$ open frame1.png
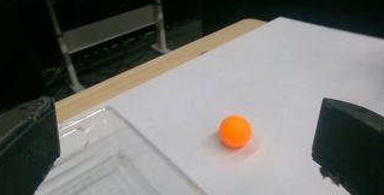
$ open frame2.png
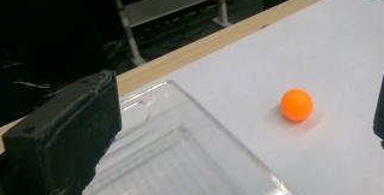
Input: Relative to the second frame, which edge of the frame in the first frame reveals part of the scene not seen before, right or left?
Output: right
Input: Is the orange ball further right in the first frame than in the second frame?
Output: no
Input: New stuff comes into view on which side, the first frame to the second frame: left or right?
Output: left
